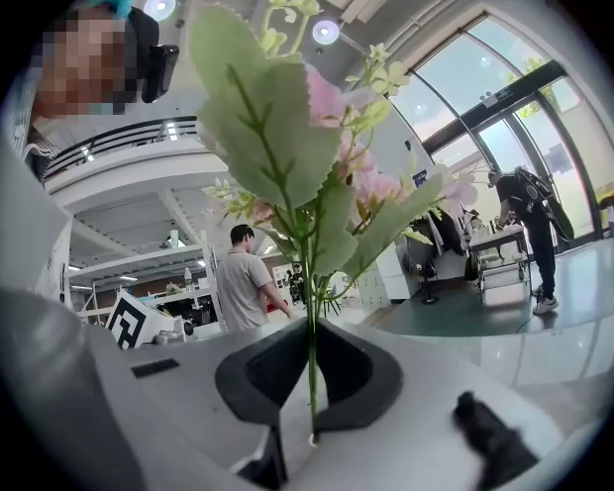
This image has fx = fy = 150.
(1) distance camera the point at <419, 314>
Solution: About 176.6 cm.
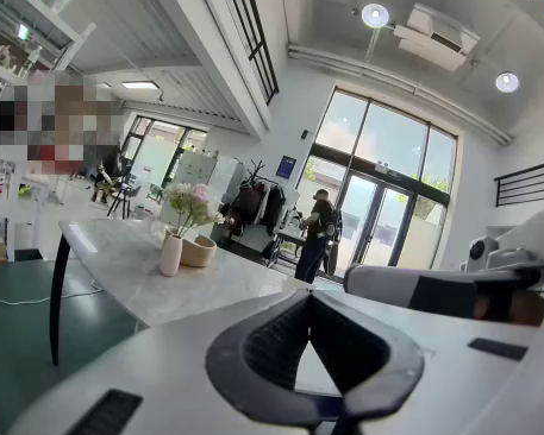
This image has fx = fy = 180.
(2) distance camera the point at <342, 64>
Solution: About 317.1 cm.
